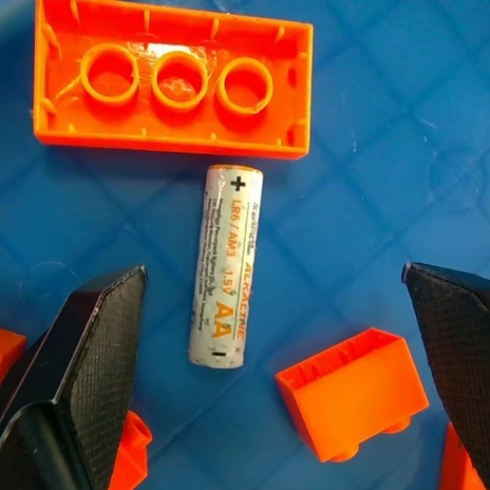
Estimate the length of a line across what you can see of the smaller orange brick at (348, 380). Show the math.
Real span ≈ 2.5 cm
Endpoints: (332, 347), (376, 434)
Span in the image = √((376 - 332)² + (434 - 347)²) = 97 px
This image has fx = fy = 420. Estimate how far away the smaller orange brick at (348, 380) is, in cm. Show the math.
Distance = focal length · real span / span in the image = 420 · 2.5 / 97 = 10.8 cm
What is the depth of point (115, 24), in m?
0.092
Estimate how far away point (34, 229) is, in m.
0.103
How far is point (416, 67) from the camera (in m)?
0.126
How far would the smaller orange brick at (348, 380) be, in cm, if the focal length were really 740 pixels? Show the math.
Distance = focal length · real span / span in the image = 740 · 2.5 / 97 = 19.1 cm
